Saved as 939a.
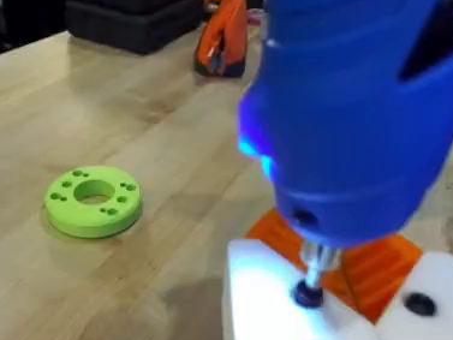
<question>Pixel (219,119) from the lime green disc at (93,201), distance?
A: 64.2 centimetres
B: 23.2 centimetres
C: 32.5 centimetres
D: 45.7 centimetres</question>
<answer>B</answer>
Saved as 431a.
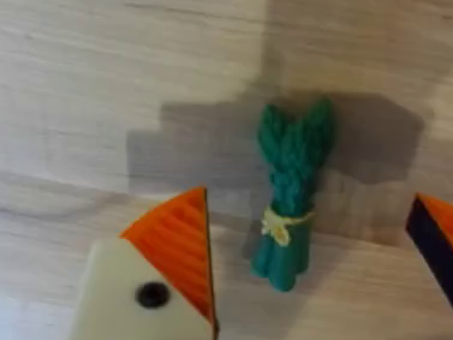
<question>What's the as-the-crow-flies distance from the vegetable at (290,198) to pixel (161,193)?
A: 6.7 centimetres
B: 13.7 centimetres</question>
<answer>A</answer>
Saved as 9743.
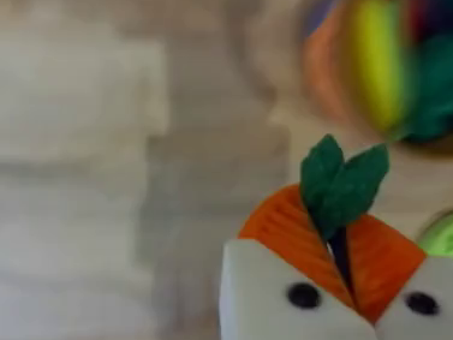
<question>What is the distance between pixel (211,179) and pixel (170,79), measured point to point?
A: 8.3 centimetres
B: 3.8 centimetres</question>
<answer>A</answer>
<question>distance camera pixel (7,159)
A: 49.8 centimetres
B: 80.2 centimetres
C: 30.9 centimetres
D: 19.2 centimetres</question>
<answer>C</answer>
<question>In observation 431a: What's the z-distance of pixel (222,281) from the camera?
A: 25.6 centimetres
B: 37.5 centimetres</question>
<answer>A</answer>
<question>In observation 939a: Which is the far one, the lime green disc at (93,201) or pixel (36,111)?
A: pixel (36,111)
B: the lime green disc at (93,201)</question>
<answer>A</answer>
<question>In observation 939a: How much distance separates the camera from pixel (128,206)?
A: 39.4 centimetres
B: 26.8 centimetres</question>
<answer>A</answer>
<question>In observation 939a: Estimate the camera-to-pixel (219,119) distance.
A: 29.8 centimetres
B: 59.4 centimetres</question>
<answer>B</answer>
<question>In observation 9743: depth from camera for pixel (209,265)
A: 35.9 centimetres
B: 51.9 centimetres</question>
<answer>A</answer>
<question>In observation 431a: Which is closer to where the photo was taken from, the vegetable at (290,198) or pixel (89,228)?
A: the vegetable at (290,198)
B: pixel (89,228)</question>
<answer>A</answer>
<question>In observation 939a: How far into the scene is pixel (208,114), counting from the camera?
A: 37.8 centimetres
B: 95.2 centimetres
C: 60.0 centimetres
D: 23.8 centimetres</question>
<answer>C</answer>
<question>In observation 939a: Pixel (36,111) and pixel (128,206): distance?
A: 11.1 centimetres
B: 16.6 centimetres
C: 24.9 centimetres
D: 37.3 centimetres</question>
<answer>C</answer>
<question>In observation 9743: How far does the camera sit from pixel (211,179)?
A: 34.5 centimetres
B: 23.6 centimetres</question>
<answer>A</answer>
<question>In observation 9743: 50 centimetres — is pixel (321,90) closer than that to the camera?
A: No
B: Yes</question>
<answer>B</answer>
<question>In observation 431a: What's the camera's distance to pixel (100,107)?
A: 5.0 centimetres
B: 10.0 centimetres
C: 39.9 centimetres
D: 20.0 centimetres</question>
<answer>D</answer>
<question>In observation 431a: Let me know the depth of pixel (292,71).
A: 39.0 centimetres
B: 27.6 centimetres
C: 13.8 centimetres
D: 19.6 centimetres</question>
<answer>D</answer>
